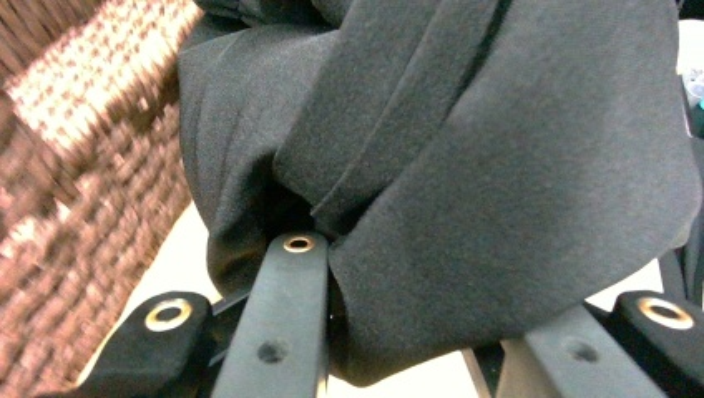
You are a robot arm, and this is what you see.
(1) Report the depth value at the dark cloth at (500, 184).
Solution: 2.3 inches
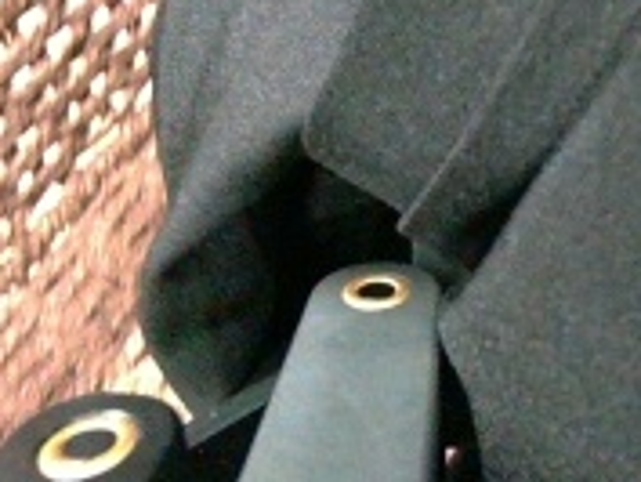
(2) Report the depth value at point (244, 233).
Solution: 3.6 inches
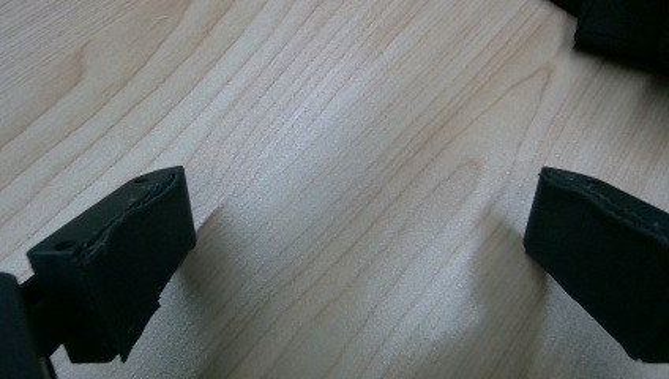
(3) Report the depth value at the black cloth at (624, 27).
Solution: 4.6 inches
